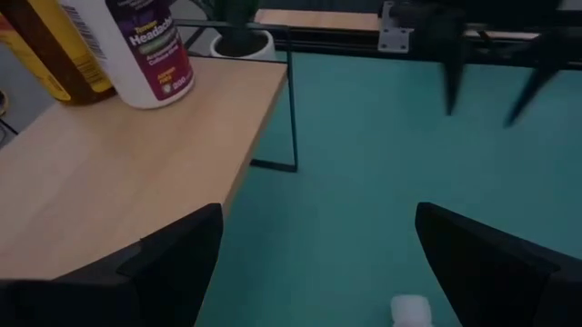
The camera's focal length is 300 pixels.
> Which side of centre, right or left, is the only one the white bottle at <128, 31> is absent from?
right
> Which side edge of the image is the white bottle at <128, 31> not close to, left or right?
right
